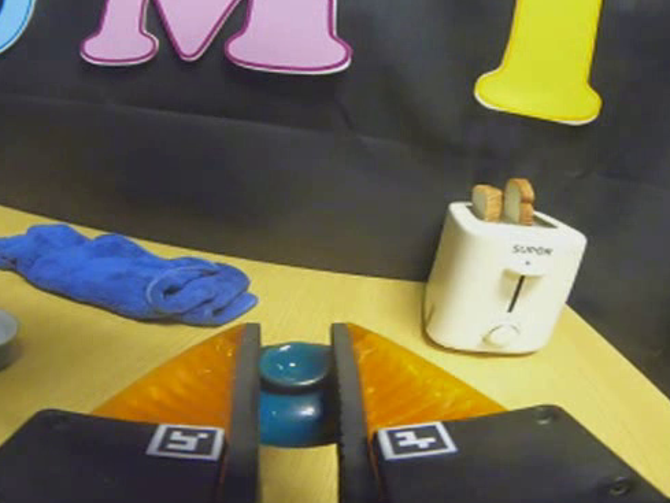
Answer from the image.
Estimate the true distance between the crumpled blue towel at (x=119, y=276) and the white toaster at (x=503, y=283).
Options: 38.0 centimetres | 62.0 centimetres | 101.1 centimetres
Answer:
38.0 centimetres
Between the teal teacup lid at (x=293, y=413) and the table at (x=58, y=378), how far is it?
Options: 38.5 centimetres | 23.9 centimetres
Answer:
23.9 centimetres
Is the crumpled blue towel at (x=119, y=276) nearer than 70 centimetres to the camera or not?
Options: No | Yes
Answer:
Yes
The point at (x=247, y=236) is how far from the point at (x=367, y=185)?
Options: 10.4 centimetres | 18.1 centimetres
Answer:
18.1 centimetres
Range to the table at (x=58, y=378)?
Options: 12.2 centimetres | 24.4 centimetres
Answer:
24.4 centimetres
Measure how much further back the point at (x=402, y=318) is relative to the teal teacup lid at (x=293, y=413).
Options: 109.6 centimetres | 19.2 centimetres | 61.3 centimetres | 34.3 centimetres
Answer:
34.3 centimetres
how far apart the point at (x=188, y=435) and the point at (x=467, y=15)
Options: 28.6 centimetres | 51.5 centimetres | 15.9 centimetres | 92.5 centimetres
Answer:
51.5 centimetres
